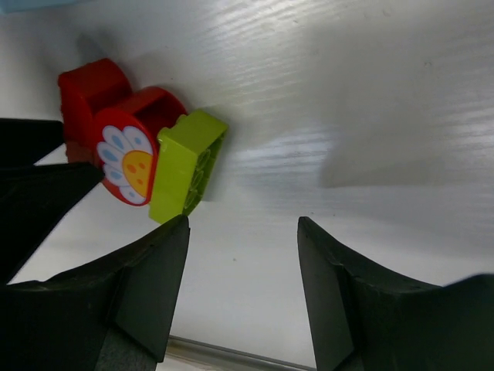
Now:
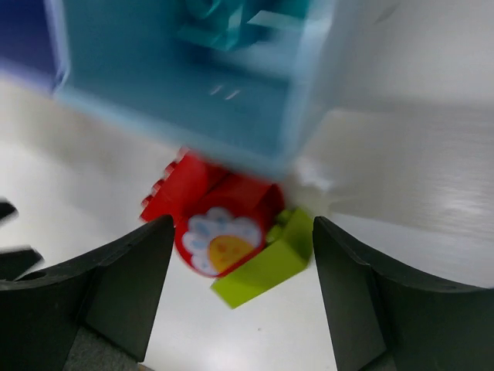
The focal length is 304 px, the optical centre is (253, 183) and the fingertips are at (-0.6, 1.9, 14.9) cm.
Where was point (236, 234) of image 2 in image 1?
[134, 147]
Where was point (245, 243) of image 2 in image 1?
[144, 153]
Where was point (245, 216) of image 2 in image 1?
[129, 125]
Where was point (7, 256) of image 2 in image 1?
out of view
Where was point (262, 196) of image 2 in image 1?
[145, 103]
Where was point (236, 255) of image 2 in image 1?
[145, 171]
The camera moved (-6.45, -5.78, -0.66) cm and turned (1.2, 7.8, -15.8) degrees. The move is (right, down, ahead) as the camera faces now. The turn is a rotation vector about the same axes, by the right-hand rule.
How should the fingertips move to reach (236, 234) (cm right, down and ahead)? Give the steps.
Same point in image 1: (134, 147)
Lens distortion: small
Without the rotation = (134, 147) rotated by (-1.2, -7.8, 15.8) degrees = (99, 113)
Parallax in x = 99 - 236 = -137 px
Pixels from centre = 99 - 253 = -154 px
Depth = (focal length * move right - pixels from centre * move ahead) / parallax = (304 * (-6.45) - (-154) * (-0.66)) / (-137) = (-1960.8 - 101.64) / (-137) = -2062.44 / (-137) = 15.1 cm
Right of the camera = (x - centre x) * depth / focal length = (236 - 253) * 15.1 / 304 = -0.8 cm
Down from the camera = (y - centre y) * depth / focal length = (234 - 183) * 15.1 / 304 = 2.5 cm
From the fingertips = (right, down, depth) - fingertips = (-0.8, 2.5, 15.1) - (-0.6, 1.9, 14.9) = (-0.2, 0.6, 0.2) cm
Would closing now pinch that exact spot? yes
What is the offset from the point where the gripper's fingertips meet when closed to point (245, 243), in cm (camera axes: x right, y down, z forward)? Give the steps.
Same point in image 1: (144, 153)
Lens distortion: small
Without the rotation = (144, 153) rotated by (-1.2, -7.8, 15.8) degrees = (108, 122)
Parallax in x = 108 - 245 = -137 px
Pixels from centre = 108 - 253 = -145 px
Depth = (focal length * move right - pixels from centre * move ahead) / parallax = (304 * (-6.45) - (-145) * (-0.66)) / (-137) = (-1960.8 - 95.7) / (-137) = -2056.5 / (-137) = 15.0 cm
Right of the camera = (x - centre x) * depth / focal length = (245 - 253) * 15.0 / 304 = -0.4 cm
Down from the camera = (y - centre y) * depth / focal length = (243 - 183) * 15.0 / 304 = 3.0 cm
From the fingertips = (right, down, depth) - fingertips = (-0.4, 3.0, 15.0) - (-0.6, 1.9, 14.9) = (0.2, 1.1, 0.1) cm
Would closing now pinch that exact spot? yes
